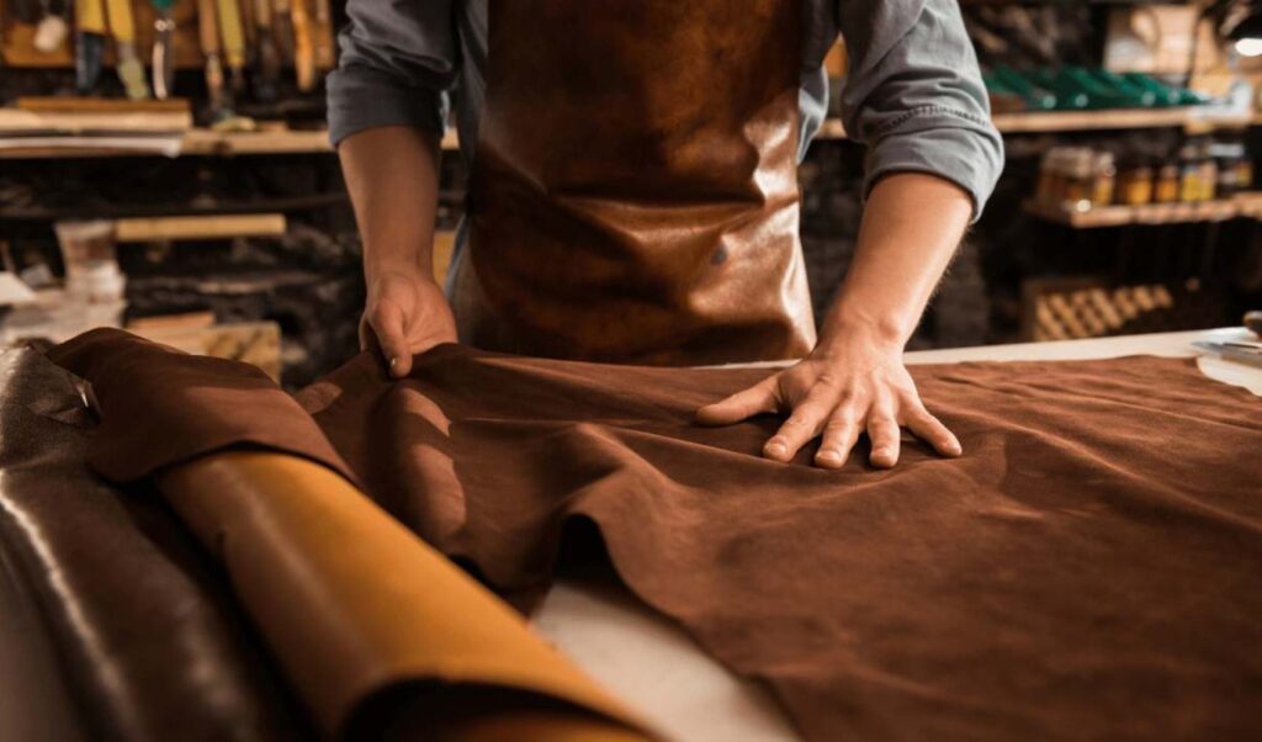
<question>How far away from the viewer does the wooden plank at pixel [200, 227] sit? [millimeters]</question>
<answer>Approximately 2349 millimeters.</answer>
